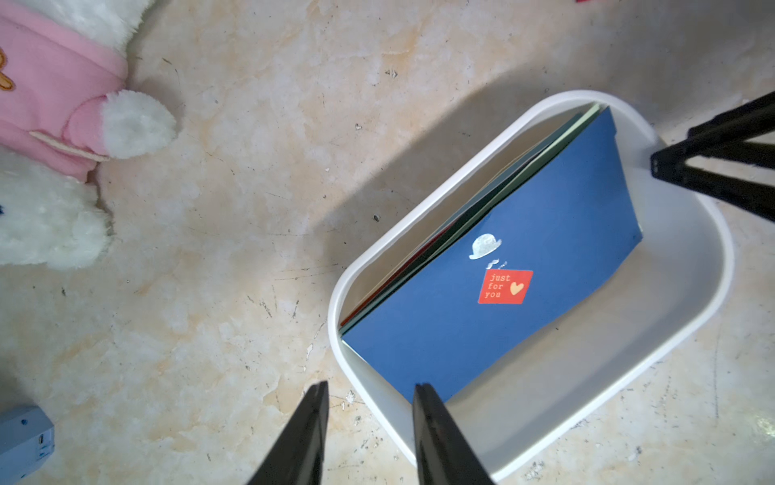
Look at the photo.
Give me the width of the little square red sticker, please. Round it.
~1 inch
the depth at the little square red sticker? Round it.
~8 inches
Could you tell me how far apart the navy envelope at (545, 210) and the little square red sticker at (505, 287) really are? Round it.
~2 inches
